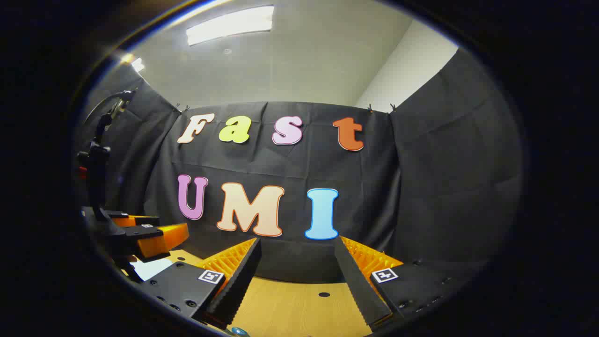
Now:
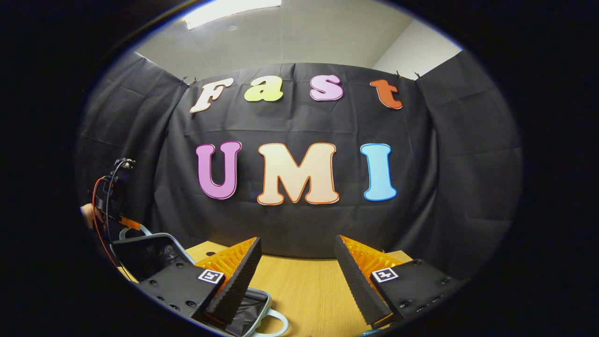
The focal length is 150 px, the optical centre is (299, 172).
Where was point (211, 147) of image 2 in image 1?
[188, 178]
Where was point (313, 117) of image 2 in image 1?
[270, 161]
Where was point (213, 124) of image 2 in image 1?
[192, 158]
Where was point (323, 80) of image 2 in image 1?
[286, 122]
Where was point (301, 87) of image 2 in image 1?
[266, 130]
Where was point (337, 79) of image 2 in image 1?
[299, 121]
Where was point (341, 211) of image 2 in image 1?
[283, 244]
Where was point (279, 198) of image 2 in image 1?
[232, 226]
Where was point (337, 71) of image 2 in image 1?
[303, 111]
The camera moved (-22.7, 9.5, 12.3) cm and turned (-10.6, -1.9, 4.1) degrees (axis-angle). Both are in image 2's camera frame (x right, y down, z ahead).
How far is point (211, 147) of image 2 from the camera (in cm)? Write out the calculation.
Same point in image 1: (188, 178)
Lens distortion: too large to triangulate
Depth ≈ 68.0 cm
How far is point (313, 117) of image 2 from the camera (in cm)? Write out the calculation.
Same point in image 1: (270, 161)
Lens distortion: too large to triangulate
Depth ≈ 70.7 cm
